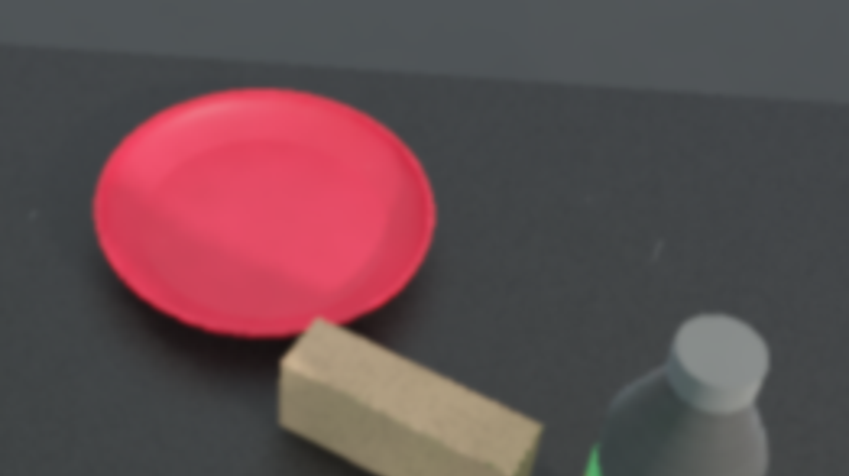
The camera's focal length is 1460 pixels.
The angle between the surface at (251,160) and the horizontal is 0 degrees.
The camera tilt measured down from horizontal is 47 degrees.
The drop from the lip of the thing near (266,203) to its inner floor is 0.6 inches.
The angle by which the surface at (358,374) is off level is 1 degree.
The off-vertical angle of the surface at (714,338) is 90 degrees.
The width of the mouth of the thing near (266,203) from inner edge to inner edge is 6.1 inches.
